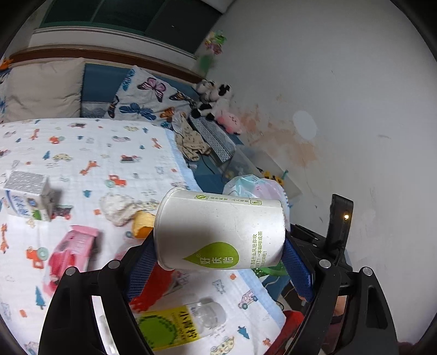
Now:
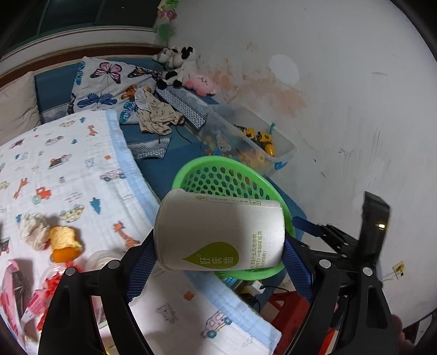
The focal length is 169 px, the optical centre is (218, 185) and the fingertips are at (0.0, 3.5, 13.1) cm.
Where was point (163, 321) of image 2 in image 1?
[216, 291]
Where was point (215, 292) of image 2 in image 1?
[248, 277]
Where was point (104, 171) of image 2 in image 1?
[173, 180]
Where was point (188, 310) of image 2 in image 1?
[231, 286]
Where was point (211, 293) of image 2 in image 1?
[246, 277]
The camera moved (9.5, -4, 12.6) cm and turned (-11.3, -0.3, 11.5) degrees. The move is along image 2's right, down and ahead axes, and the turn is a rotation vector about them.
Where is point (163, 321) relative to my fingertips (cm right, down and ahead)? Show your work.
Same point in image 1: (216, 291)
Lens distortion: too large to triangulate
Depth by eye ≈ 14.8 cm
Right of the camera ≈ -6.6 cm
Down from the camera ≈ 16.5 cm
From the fingertips = (right, down, depth) − fingertips = (-6.6, 16.5, 14.8) − (0.0, 3.5, 13.1) = (-6.6, 13.0, 1.7) cm
Between the fingers? no
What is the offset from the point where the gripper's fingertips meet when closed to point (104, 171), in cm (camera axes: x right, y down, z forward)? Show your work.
Same point in image 1: (173, 180)
Lens distortion: too large to triangulate
Depth by eye ≈ 25.3 cm
Right of the camera ≈ -20.5 cm
Down from the camera ≈ -2.6 cm
From the fingertips = (right, down, depth) − fingertips = (-20.5, -2.6, 25.3) − (0.0, 3.5, 13.1) = (-20.5, -6.1, 12.2) cm
Between the fingers? no
